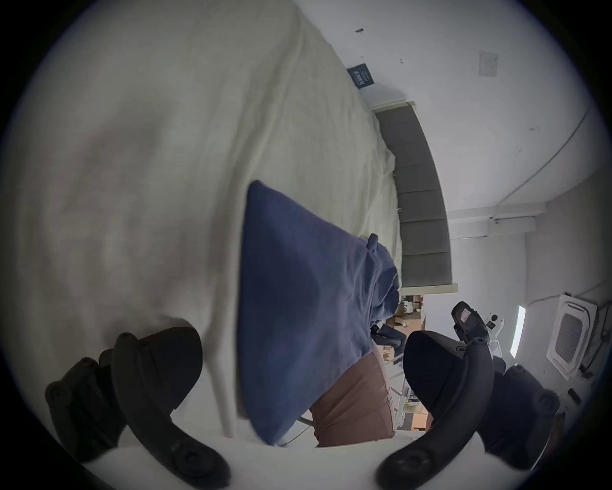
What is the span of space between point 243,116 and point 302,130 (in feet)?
0.36

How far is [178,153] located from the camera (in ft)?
0.29

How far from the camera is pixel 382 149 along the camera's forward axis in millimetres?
809

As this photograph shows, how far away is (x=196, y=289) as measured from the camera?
0.10 m

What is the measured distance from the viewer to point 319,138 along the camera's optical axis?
0.861 ft

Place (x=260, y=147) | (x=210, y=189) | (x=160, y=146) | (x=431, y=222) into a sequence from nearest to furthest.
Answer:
(x=160, y=146) < (x=210, y=189) < (x=260, y=147) < (x=431, y=222)

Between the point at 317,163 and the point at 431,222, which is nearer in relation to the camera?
the point at 317,163

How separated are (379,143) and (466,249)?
228.1 centimetres

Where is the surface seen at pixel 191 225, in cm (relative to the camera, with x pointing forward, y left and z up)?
(10.2, 7.5, 1.3)

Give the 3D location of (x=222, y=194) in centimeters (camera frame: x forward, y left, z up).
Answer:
(12.3, 6.2, 3.8)

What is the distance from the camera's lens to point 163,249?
0.09m

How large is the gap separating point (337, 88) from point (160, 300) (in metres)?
0.60

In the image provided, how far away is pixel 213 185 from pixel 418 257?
0.90 metres

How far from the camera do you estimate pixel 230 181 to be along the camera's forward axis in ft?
0.42

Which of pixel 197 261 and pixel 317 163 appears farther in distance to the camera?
pixel 317 163

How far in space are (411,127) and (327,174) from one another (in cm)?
99.4

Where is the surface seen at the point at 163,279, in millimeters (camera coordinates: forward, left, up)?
(84, 84, -20)

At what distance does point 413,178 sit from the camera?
2.606ft

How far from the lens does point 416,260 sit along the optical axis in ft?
2.53

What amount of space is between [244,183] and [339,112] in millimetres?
377

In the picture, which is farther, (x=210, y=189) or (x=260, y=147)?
(x=260, y=147)

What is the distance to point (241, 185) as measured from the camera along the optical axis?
0.450ft

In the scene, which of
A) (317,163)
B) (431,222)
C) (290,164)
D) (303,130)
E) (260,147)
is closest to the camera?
(260,147)
